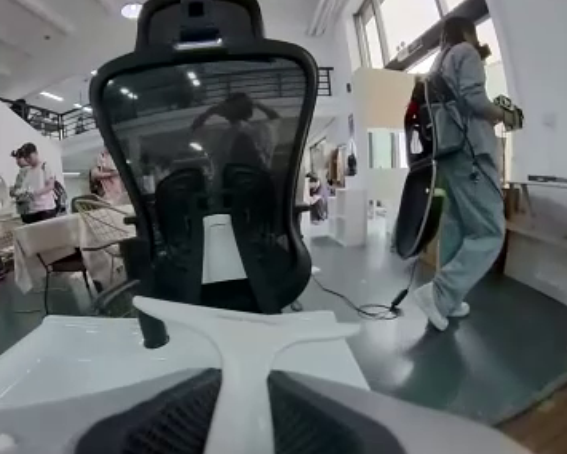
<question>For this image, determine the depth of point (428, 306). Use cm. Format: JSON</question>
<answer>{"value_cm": 115.6}</answer>
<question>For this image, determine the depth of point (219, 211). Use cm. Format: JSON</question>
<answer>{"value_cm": 52.6}</answer>
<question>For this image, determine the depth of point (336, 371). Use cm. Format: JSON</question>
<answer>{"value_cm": 28.9}</answer>
